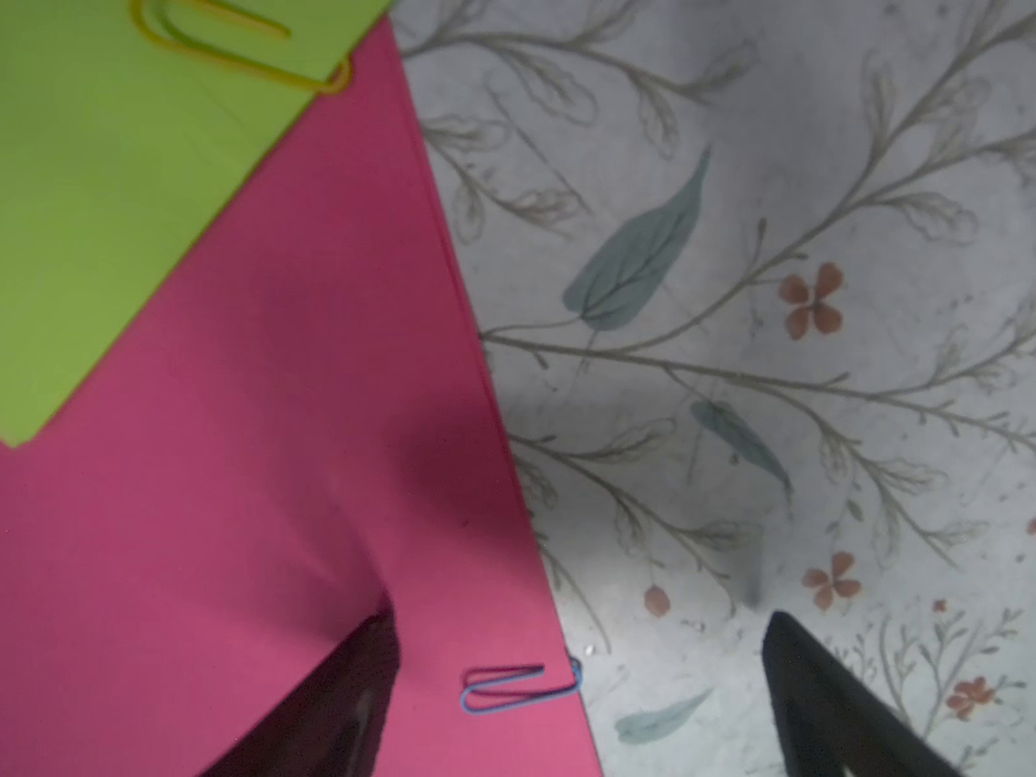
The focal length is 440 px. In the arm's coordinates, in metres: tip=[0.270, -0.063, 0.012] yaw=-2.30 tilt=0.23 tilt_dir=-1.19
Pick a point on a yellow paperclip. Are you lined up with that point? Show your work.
Yellow paperclip: pixel (232, 61)
Going straight down, the gripper lands at: (574, 624)
Offset right in the image: about -0.052 m
Offset up in the image: about 0.101 m
Image right, in the arm's axes = (cos(yaw), sin(yaw)) = (cos(-2.30), sin(-2.30)) = (-0.666, -0.746)
Image up, in the arm's axes = (-sin(yaw), cos(yaw)) = (0.746, -0.666)
Move = offset right * image right + offset up * image up = -0.052 * (-0.666, -0.746) + 0.101 * (0.746, -0.666) = (0.110, -0.028) m
Goal = tip + move = (0.270, -0.063) + (0.110, -0.028) = (0.380, -0.091) m
Length of the move = sqrt(0.110^2 + (-0.028)^2) = 0.114 m
Lined up (within 0.02 m)? 0.114 >= 0.02, so no
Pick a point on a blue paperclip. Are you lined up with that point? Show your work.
Blue paperclip: pixel (518, 690)
Going straight down, the gripper lands at: (574, 624)
Offset right in the image: about -0.013 m
Offset up in the image: about -0.017 m
Image right, in the arm's axes = (cos(yaw), sin(yaw)) = (cos(-2.30), sin(-2.30)) = (-0.666, -0.746)
Image up, in the arm's axes = (-sin(yaw), cos(yaw)) = (0.746, -0.666)
Move = offset right * image right + offset up * image up = -0.013 * (-0.666, -0.746) + (-0.017) * (0.746, -0.666) = (-0.004, 0.021) m
Goal = tip + move = (0.270, -0.063) + (-0.004, 0.021) = (0.266, -0.042) m
Length of the move = sqrt((-0.004)^2 + 0.021^2) = 0.021 m
Lined up (within 0.02 m)? 0.021 >= 0.02, so no
